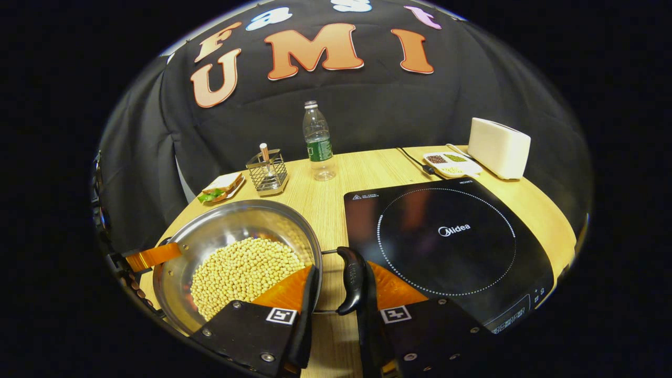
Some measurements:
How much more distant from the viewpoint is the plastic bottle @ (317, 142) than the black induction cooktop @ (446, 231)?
20.3 cm
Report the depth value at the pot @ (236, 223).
23.8 cm
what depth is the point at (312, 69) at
42.5 cm
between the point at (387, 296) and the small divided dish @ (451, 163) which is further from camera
The small divided dish @ (451, 163)
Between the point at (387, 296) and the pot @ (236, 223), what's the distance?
25.1 cm
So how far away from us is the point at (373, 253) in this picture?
16.1 cm
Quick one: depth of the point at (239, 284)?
16.7 cm
